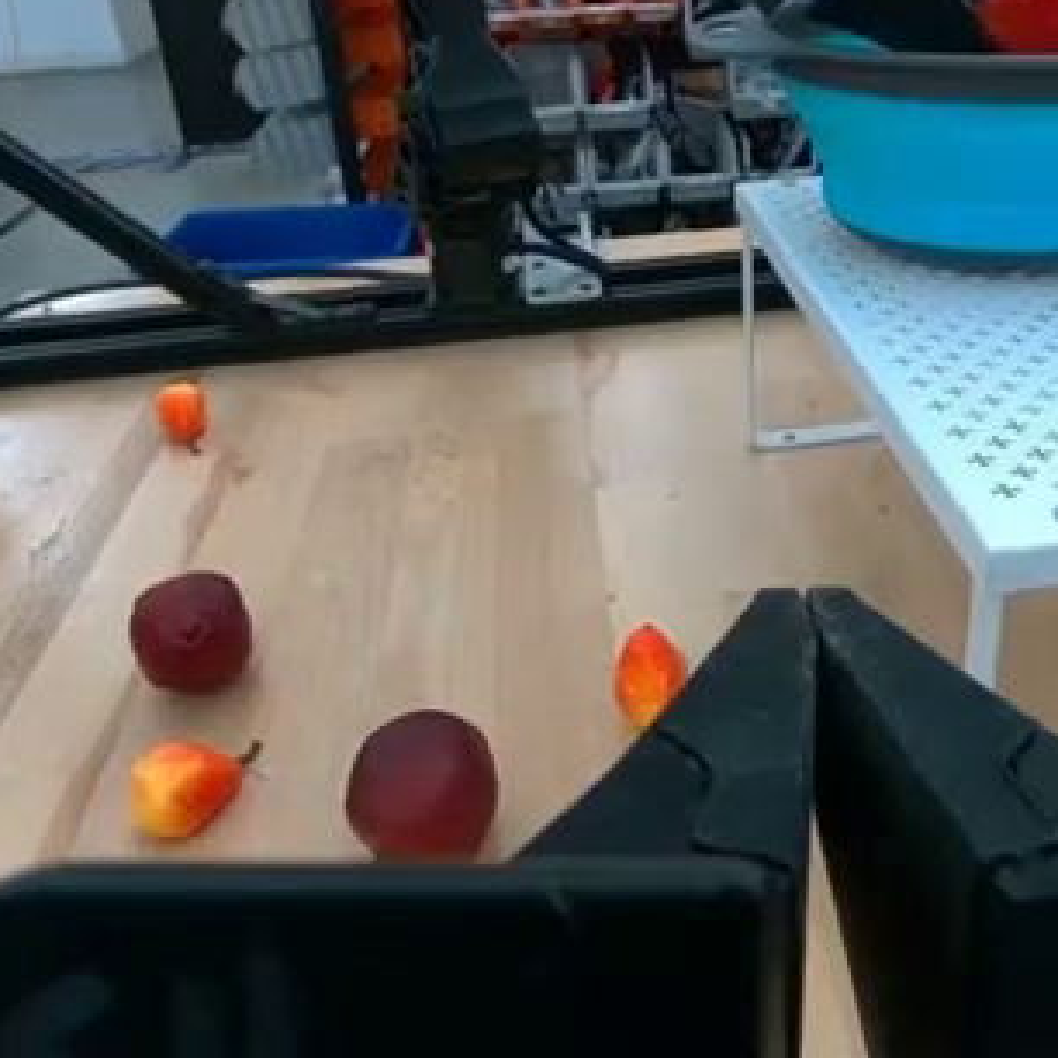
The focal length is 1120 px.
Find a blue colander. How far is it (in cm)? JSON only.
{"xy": [1004, 157], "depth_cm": 36.2}
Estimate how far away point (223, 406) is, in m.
0.671
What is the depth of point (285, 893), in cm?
3.5
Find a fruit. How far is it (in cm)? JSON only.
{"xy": [420, 779], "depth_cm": 33.8}
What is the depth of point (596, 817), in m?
0.063
